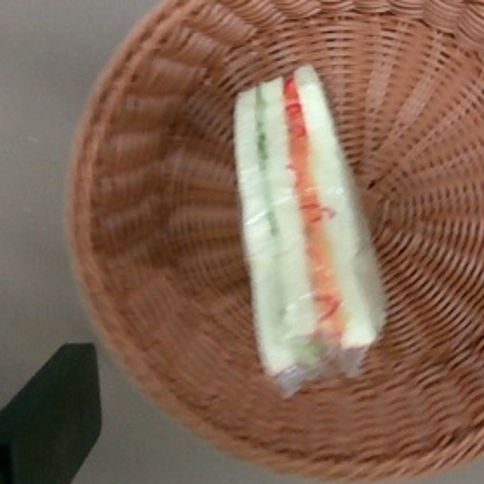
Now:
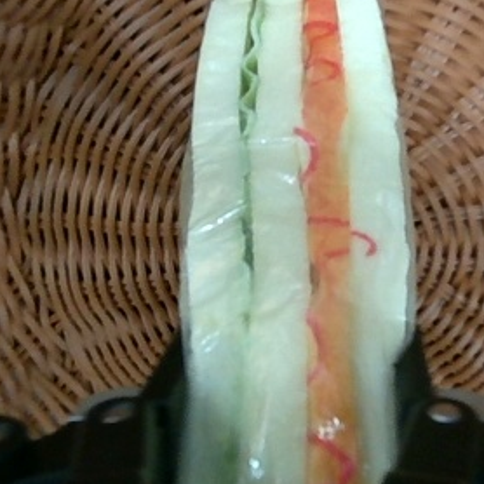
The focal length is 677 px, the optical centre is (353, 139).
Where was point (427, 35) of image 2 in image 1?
[370, 82]
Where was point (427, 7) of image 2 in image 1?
[367, 66]
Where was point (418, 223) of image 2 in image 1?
[393, 189]
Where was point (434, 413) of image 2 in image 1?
on the gripper
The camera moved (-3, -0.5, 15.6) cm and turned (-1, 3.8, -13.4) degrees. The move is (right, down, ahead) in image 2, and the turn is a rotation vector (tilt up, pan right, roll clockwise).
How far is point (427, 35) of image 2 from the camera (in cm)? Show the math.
Match in image 1: (370, 82)
Lens distortion: small
With the camera's turn undone = (370, 82) rotated by (1, -3.8, 13.4) degrees = (340, 70)
Parallax in x = 340 - 427 = -87 px
Pixels from centre = 340 - 353 = -13 px
Depth = (focal length * move right - pixels from centre * move ahead) / parallax = (677 * (-3) - (-13) * 15.6) / (-87) = (-2031 - (-202.8)) / (-87) = -1828.2 / (-87) = 21.0 cm
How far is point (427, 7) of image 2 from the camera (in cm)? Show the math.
Match in image 1: (367, 66)
Lens distortion: small
With the camera's turn undone = (367, 66) rotated by (1, -3.8, 13.4) degrees = (340, 54)
Parallax in x = 340 - 427 = -87 px
Pixels from centre = 340 - 353 = -13 px
Depth = (focal length * move right - pixels from centre * move ahead) / parallax = (677 * (-3) - (-13) * 15.6) / (-87) = (-2031 - (-202.8)) / (-87) = -1828.2 / (-87) = 21.0 cm
